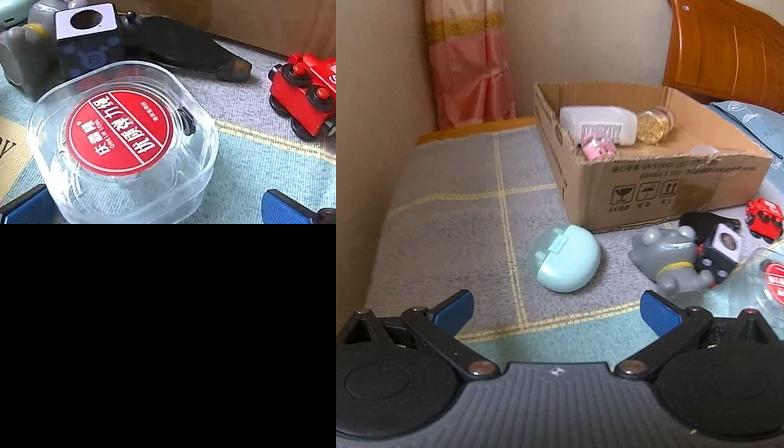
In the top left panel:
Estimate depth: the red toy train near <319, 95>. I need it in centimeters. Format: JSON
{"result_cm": 15.8}

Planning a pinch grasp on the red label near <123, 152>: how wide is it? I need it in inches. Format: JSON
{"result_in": 1.7}

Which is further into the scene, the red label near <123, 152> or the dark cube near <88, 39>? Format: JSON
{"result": "dark cube"}

